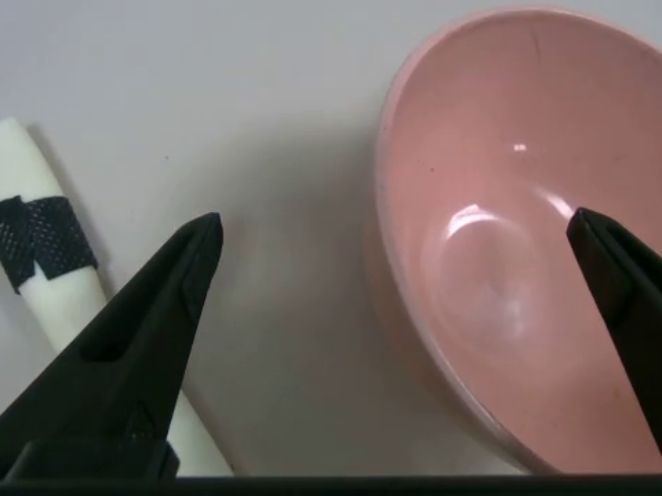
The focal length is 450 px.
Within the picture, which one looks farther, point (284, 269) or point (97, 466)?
point (284, 269)

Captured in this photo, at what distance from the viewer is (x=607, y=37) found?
145mm

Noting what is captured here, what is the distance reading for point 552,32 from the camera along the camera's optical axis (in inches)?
5.78

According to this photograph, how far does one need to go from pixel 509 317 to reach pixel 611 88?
0.093m

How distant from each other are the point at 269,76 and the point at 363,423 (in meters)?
0.149

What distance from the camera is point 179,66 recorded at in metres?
0.193

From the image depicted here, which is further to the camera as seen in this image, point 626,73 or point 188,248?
point 626,73

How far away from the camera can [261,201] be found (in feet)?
0.581

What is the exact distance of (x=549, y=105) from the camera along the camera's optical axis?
0.162 m

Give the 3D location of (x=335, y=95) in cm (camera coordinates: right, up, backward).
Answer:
(0.2, 6.9, -20.4)

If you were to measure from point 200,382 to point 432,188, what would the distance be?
0.106 meters

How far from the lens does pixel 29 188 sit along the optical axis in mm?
149

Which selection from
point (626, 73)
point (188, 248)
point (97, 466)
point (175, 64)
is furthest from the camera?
point (175, 64)

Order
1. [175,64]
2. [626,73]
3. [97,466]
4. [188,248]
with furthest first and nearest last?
[175,64] → [626,73] → [188,248] → [97,466]

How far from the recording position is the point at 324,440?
149 millimetres

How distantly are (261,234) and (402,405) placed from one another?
0.081 metres

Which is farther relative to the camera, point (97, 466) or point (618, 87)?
point (618, 87)

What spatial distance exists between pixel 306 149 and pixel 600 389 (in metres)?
0.146

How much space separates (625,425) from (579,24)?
0.135 m

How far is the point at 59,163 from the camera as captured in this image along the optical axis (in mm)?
168

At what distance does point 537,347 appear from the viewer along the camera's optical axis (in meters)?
0.168

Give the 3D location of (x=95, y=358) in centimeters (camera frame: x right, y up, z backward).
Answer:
(-4.2, -2.0, -8.4)

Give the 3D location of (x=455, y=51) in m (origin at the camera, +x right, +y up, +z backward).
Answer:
(0.040, 0.063, -0.141)
